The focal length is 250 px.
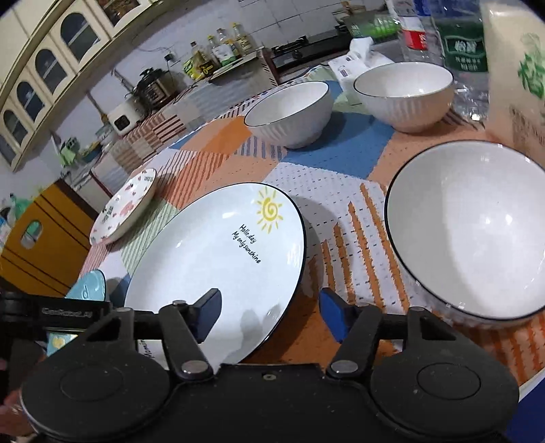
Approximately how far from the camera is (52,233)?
1.793 feet

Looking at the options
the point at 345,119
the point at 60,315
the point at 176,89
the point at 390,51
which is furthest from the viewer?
the point at 176,89

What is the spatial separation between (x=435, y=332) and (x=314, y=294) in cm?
11.4

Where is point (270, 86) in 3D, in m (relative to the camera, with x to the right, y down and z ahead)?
(0.007, -0.772, 1.133)

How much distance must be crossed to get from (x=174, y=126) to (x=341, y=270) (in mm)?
1389

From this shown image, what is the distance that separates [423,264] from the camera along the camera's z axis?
12.9 centimetres

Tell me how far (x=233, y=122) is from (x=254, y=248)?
37.9 centimetres

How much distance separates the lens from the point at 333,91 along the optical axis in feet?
1.251

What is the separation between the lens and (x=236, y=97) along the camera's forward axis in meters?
1.172

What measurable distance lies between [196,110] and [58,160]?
1.596m

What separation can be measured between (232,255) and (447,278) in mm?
183

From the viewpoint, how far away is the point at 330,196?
9.29 inches

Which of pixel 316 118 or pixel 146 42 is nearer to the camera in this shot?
pixel 316 118

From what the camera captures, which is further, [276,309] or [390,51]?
[390,51]

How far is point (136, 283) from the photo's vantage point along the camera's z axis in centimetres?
25.1

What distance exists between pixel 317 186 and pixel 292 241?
0.281 ft

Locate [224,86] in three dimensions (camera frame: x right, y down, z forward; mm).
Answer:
(-229, -774, 1118)

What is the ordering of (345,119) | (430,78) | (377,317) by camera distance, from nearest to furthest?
1. (377,317)
2. (430,78)
3. (345,119)

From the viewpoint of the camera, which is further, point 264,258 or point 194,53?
point 194,53

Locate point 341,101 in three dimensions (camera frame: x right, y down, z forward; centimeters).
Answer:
(11.3, -21.3, 34.7)

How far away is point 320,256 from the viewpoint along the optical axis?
20.0cm

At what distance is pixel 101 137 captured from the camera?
58.71 inches

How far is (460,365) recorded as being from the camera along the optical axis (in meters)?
0.047
